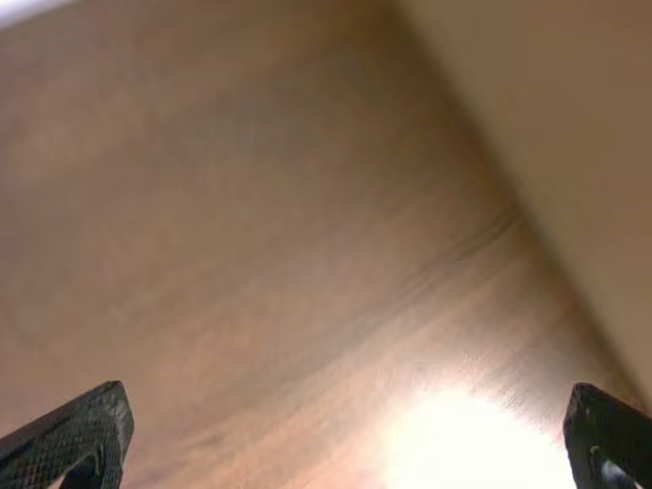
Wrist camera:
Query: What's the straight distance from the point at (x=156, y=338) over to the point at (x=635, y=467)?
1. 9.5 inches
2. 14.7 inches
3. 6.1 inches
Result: 2. 14.7 inches
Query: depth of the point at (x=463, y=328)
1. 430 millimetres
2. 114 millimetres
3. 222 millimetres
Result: 1. 430 millimetres
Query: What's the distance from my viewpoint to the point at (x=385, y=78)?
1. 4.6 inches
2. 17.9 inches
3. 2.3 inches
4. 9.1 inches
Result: 2. 17.9 inches
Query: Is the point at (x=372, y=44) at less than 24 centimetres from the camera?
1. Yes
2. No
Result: 2. No
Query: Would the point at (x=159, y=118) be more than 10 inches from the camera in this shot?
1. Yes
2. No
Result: 1. Yes
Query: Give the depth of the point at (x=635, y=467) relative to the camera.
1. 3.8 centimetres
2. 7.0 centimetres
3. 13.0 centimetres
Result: 2. 7.0 centimetres
